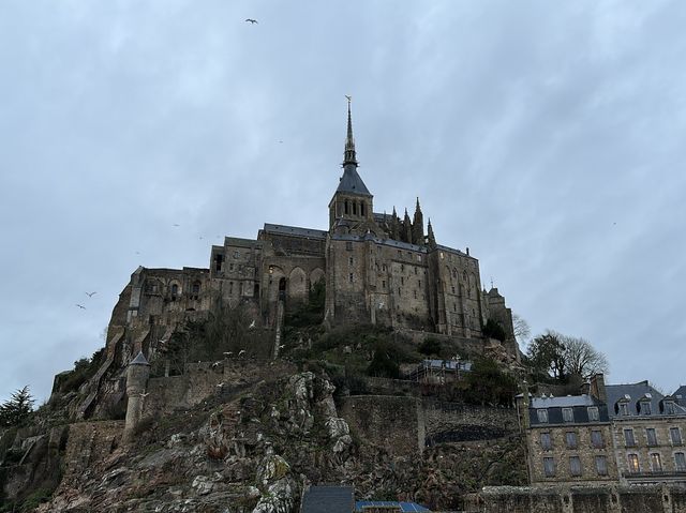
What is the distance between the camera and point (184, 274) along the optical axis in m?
76.2

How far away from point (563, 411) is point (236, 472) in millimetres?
19410

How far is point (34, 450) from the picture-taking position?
50312 mm

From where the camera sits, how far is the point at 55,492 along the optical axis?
44.9m

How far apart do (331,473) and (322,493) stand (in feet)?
15.9

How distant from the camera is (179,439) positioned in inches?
1650

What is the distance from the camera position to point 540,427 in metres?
39.2

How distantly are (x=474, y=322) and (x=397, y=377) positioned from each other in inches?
881

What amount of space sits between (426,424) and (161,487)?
16790mm

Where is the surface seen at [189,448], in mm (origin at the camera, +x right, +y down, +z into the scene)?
(-9421, 11752, 40844)

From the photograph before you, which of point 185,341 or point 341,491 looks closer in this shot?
point 341,491

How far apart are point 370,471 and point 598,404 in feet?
46.3

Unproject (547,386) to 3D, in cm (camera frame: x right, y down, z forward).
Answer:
(1812, 1151, 5919)

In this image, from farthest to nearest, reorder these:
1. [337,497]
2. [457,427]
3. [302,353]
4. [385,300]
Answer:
[385,300], [302,353], [457,427], [337,497]

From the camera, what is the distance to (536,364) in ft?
227

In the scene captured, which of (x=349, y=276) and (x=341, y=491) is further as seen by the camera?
(x=349, y=276)

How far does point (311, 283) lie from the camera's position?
77438 mm

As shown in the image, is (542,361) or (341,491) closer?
(341,491)

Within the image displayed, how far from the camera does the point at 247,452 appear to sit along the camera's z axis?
38906 millimetres

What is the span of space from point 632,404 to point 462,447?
10.4 metres

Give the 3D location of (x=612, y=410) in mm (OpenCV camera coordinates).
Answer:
(15779, 9034, 39031)

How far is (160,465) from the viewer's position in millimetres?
40250

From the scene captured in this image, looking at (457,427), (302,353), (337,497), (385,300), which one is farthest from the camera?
(385,300)
